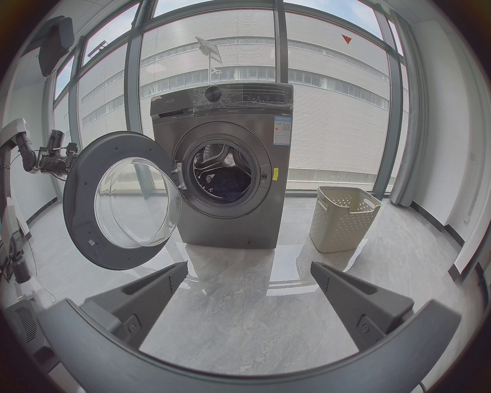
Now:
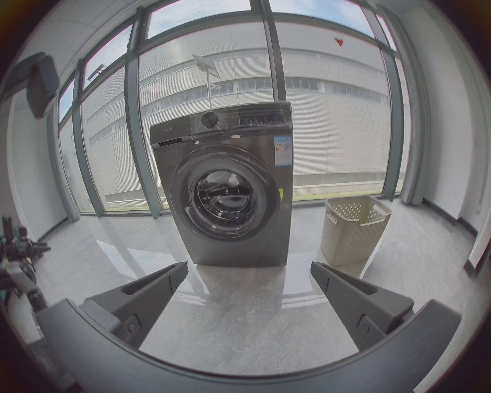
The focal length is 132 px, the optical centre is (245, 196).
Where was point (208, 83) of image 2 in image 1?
[210, 67]
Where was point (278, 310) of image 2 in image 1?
[266, 292]
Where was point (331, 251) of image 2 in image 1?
[319, 237]
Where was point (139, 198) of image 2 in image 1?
[131, 179]
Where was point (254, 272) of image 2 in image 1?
[244, 254]
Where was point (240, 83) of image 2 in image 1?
[241, 71]
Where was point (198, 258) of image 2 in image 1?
[188, 237]
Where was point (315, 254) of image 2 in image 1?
[304, 240]
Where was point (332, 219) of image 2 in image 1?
[323, 205]
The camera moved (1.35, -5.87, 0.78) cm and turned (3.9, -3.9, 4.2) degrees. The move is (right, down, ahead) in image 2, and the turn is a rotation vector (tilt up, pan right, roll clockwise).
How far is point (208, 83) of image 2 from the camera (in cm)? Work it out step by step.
Same point in image 1: (210, 67)
Lens distortion: too large to triangulate
Depth by eye ~ 96.8 cm
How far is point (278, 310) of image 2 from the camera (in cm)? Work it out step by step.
Same point in image 1: (266, 292)
Lens distortion: too large to triangulate
Depth by eye ~ 48.0 cm
